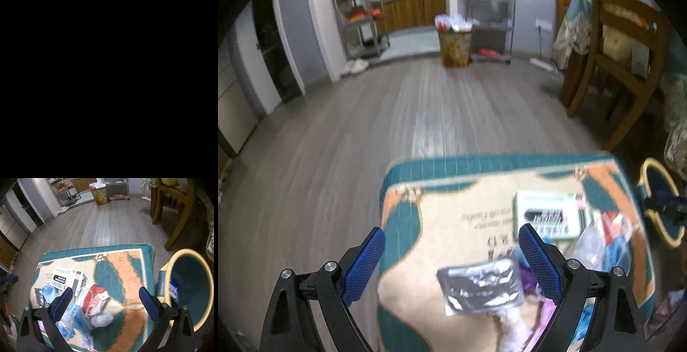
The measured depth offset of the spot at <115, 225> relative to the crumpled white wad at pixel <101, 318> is 51.2 centimeters.
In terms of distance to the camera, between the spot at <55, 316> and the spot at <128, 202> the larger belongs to the spot at <128, 202>.
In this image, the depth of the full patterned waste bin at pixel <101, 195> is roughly 83.7 centimeters.
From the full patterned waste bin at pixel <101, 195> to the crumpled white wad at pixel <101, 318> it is 128.2 centimeters.
